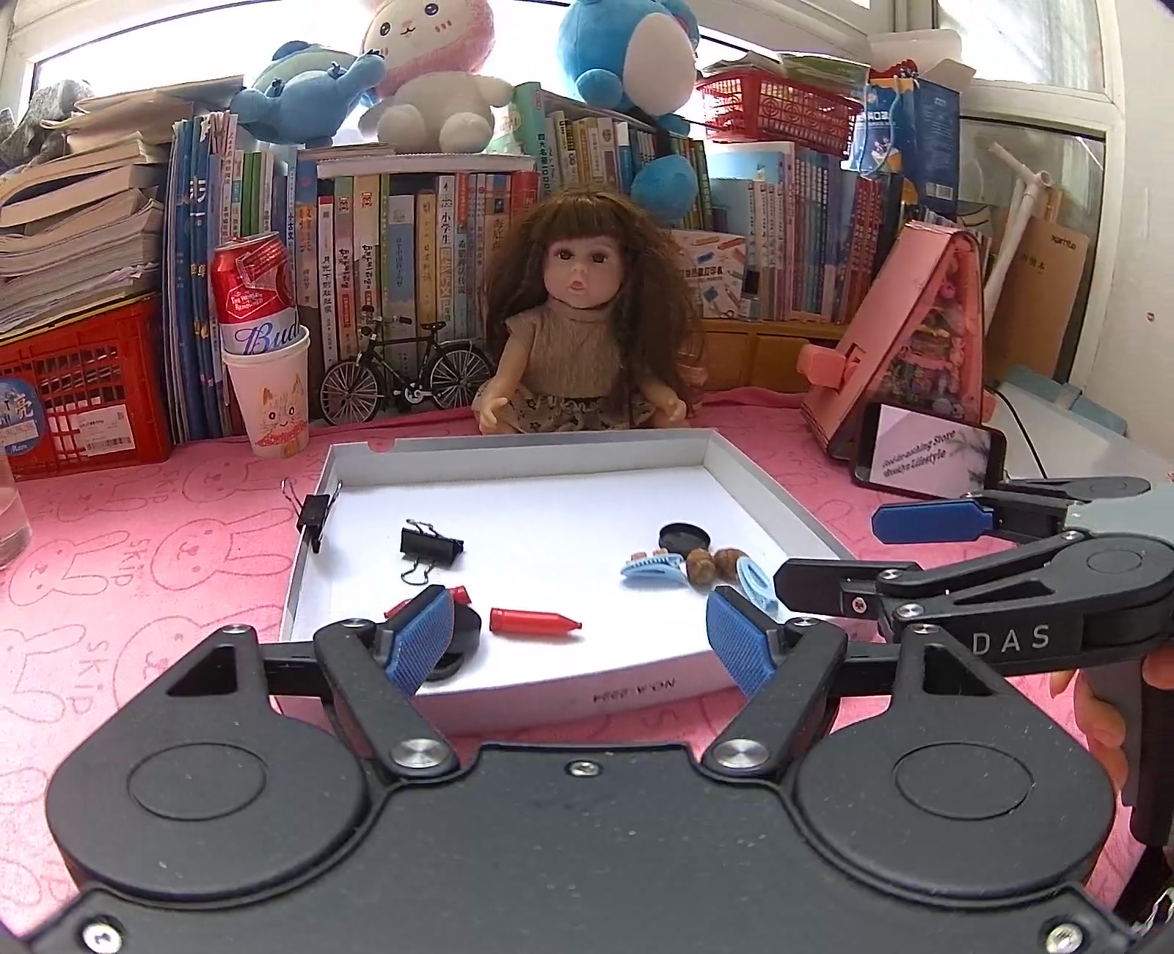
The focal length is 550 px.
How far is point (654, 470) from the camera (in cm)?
44.5
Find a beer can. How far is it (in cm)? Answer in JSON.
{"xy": [250, 269], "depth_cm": 33.4}
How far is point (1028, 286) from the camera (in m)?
0.60
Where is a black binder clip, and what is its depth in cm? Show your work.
Pixel: (422, 544)
Opposite edges: (400, 544), (446, 568)
Span in the image = sqrt((446 - 400)^2 + (568 - 544)^2) = 52 px
Real span: about 3.1 cm
Distance = focal length * real span / span in the image = 550 * 3.1 / 52 = 32.8 cm
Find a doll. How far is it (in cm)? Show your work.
Pixel: (593, 323)
Opposite edges: (485, 310), (695, 310)
Span in the image = 695 - 485 = 210 px
Real span: about 18.7 cm
Distance = focal length * real span / span in the image = 550 * 18.7 / 210 = 49.0 cm
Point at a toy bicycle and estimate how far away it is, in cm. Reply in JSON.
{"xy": [360, 385], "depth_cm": 48.1}
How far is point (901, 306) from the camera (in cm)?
43.5
